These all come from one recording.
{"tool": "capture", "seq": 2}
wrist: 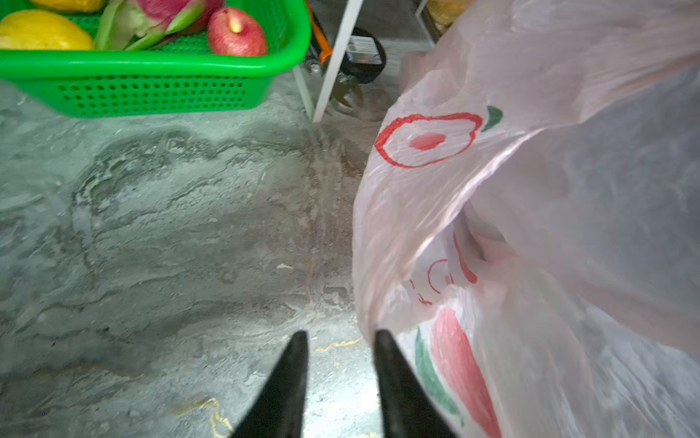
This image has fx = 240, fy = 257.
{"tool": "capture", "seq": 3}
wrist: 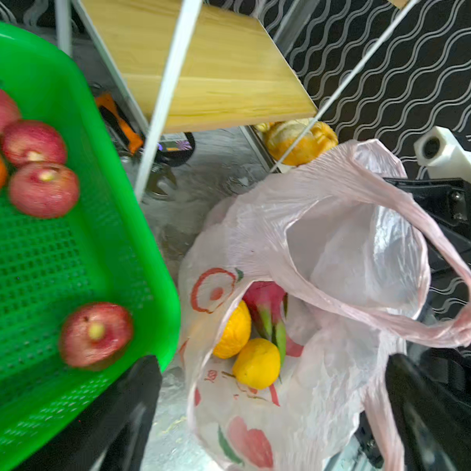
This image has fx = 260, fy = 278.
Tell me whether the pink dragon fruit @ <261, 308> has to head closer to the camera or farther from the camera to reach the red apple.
Closer
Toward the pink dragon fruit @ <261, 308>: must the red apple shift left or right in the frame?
Right
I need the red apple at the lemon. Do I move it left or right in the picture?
Right
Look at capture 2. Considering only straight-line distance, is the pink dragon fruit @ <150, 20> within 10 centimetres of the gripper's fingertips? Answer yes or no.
No
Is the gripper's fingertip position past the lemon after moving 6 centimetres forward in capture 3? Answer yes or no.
No
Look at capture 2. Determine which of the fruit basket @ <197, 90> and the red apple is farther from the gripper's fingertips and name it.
The red apple
